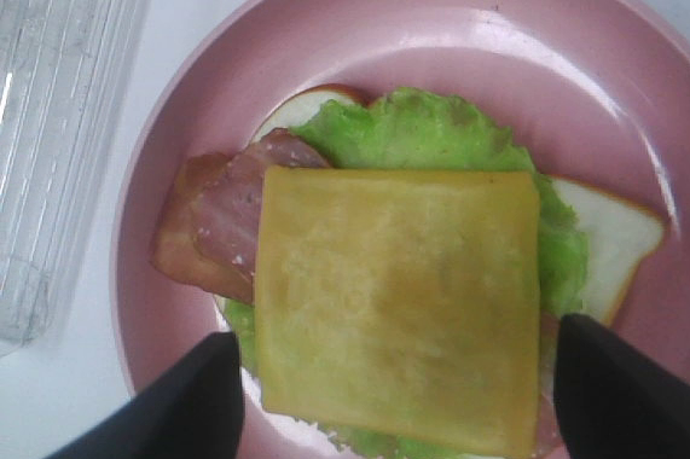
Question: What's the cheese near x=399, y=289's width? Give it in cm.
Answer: That'd be about 8 centimeters.

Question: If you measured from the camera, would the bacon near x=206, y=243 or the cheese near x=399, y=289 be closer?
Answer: Pretty sure it's the cheese.

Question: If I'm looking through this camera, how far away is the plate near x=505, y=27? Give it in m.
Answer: Estimated at 0.19 meters.

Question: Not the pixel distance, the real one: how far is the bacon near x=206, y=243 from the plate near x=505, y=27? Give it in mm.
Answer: Roughly 120 millimeters in a straight line.

